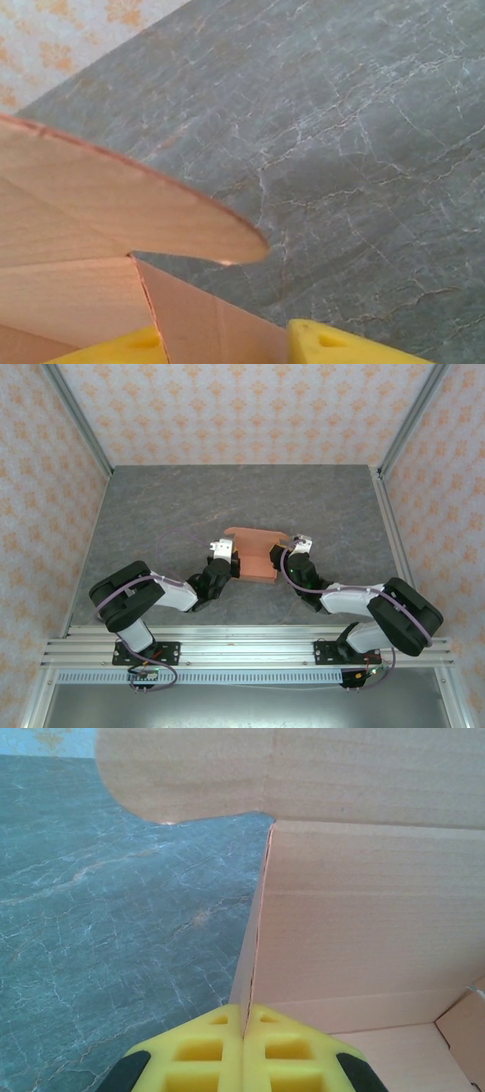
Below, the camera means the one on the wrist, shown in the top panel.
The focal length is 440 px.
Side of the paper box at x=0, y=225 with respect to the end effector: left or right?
left
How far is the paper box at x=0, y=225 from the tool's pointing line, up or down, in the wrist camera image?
0.032 meters up
